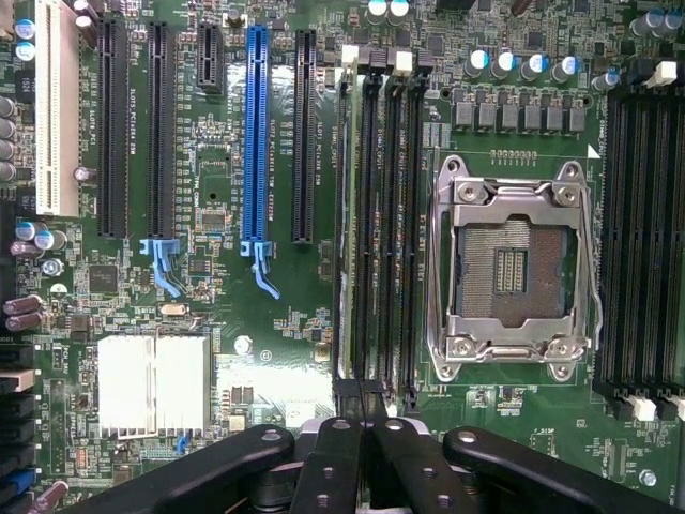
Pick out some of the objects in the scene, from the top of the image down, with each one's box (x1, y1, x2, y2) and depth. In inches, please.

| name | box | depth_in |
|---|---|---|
| white PCI slot | [35, 0, 79, 216] | 6.5 |
| green computer motherboard | [0, 0, 685, 505] | 7.3 |
| cylindrical capacitor | [629, 9, 664, 36] | 7.4 |
| black PCIe slot | [96, 19, 128, 238] | 6.9 |
| black RAM slot | [196, 21, 225, 94] | 6.9 |
| black PCIe slot | [147, 22, 176, 239] | 6.9 |
| blue PCIe slot | [240, 26, 279, 299] | 6.9 |
| black PCIe slot | [291, 30, 316, 244] | 7.3 |
| cylindrical capacitor | [463, 49, 489, 78] | 7.2 |
| cylindrical capacitor | [490, 51, 515, 80] | 7.2 |
| cylindrical capacitor | [551, 57, 578, 84] | 7.3 |
| cylindrical capacitor | [74, 166, 97, 183] | 6.7 |
| cylindrical capacitor | [15, 221, 47, 241] | 6.9 |
| cylindrical capacitor | [34, 229, 67, 251] | 6.9 |
| cylindrical capacitor | [41, 258, 64, 277] | 7.1 |
| cylindrical capacitor | [3, 294, 43, 316] | 7.0 |
| cylindrical capacitor | [5, 312, 45, 332] | 7.1 |

